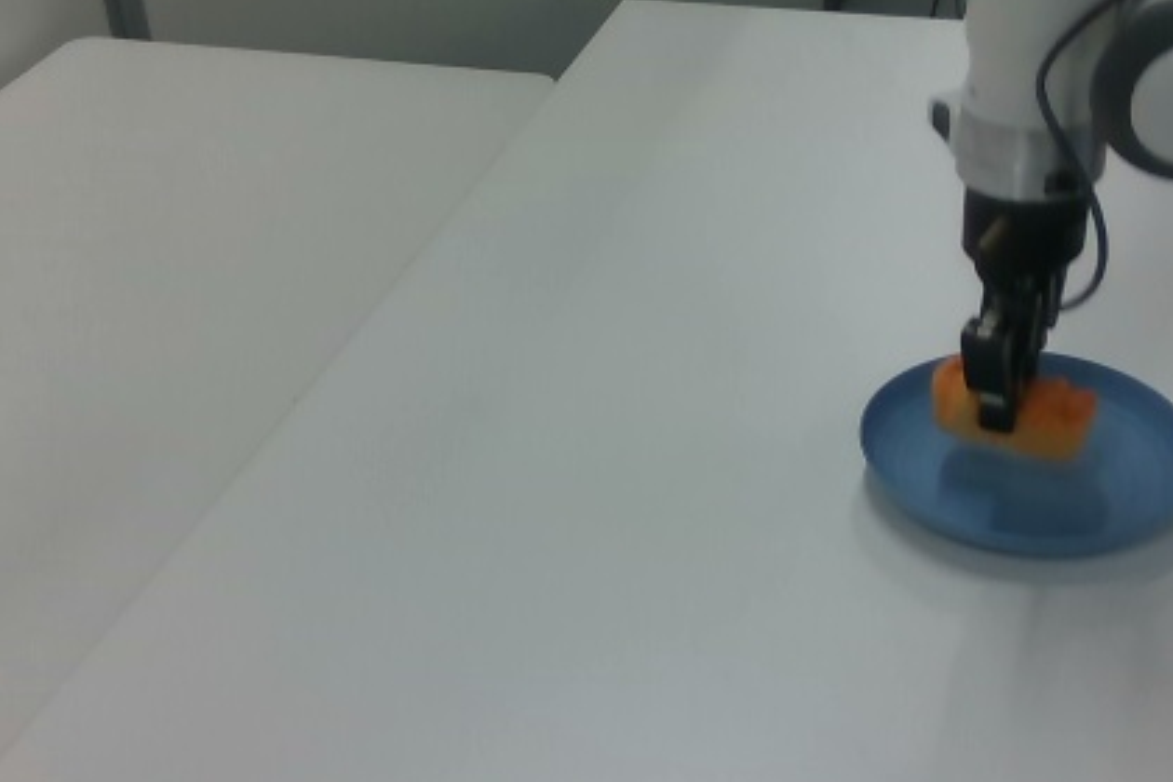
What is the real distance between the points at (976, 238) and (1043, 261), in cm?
4.3
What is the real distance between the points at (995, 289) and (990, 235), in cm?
3.6
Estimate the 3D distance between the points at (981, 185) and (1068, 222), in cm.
5.9
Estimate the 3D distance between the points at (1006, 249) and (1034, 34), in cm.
14.2
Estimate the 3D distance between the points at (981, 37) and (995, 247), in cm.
13.5
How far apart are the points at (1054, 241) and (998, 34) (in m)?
0.140
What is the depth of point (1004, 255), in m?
1.051
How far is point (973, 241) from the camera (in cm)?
106.6
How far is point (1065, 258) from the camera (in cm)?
105.1
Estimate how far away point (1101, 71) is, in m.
0.897
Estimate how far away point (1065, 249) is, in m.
1.048
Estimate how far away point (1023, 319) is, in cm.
108.7
